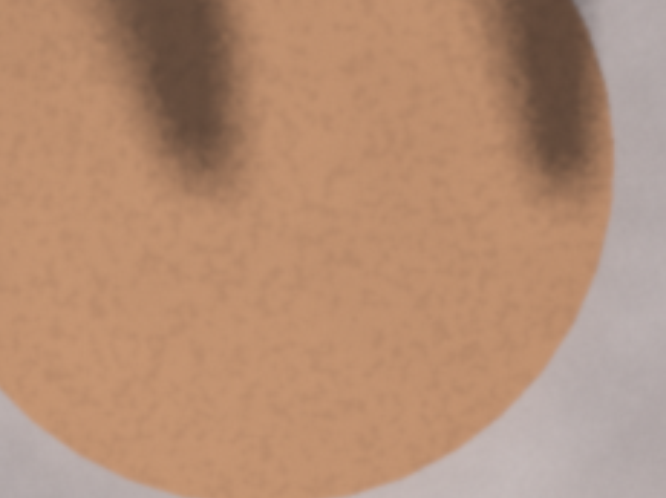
Query: Say the depth of the coaster located at (x=260, y=159).
a: 11.8cm
b: 7.4cm
c: 18.7cm
d: 4.7cm
Result: a
Query: Say the depth of point (x=50, y=404).
a: 12.6cm
b: 22.9cm
c: 7.0cm
Result: a
Query: Say the depth of point (x=353, y=47).
a: 11.4cm
b: 5.2cm
Result: a
Query: Say the depth of point (x=309, y=27).
a: 16.7cm
b: 11.4cm
Result: b
